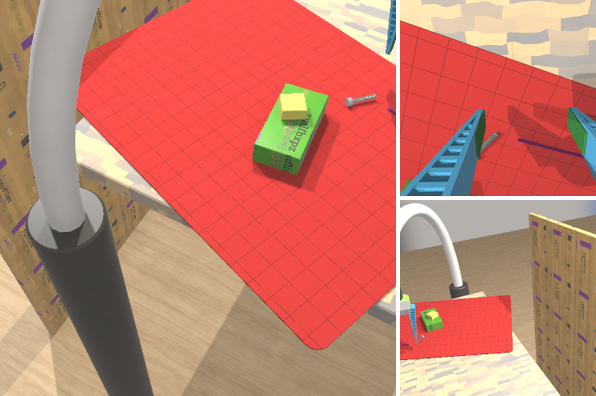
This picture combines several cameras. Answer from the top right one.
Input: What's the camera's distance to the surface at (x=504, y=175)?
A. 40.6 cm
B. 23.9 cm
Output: B
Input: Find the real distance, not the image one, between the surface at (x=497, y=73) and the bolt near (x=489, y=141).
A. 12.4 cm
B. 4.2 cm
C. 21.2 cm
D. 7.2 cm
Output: D
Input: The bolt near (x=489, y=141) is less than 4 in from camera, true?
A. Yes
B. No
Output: B
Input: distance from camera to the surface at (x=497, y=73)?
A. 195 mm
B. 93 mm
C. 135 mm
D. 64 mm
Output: A
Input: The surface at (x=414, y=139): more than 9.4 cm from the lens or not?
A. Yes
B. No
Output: A
